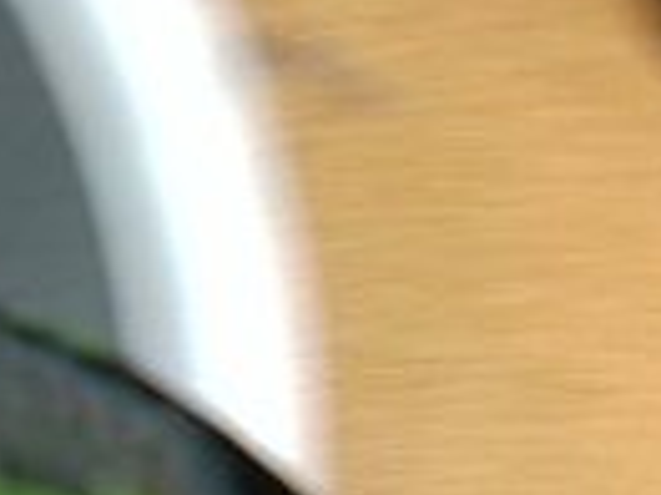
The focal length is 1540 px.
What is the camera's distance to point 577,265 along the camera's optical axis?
0.440 m

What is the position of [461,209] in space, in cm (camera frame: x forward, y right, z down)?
(43.1, 3.6, -1.1)

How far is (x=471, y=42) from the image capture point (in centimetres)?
44.4

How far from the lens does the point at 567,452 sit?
16.80 inches

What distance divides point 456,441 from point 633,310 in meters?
0.068

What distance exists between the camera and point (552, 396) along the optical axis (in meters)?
0.429

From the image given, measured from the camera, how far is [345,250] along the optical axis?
415mm

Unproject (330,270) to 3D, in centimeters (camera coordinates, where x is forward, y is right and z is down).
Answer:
(41.3, 0.0, 0.6)

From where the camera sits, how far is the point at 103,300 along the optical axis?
0.204m

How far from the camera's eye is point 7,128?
0.204m

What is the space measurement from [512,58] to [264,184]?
87mm

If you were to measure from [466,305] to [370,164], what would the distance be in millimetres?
46

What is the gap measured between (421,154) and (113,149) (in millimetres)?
230

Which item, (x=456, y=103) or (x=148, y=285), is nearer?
(x=148, y=285)

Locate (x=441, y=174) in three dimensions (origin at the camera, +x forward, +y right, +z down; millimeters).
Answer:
(431, 31, -20)

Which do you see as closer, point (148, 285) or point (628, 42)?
point (148, 285)

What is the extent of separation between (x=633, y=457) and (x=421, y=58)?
0.403 feet

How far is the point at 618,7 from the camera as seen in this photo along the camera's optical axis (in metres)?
0.464

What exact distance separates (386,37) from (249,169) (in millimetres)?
58

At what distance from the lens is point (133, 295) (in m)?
0.205
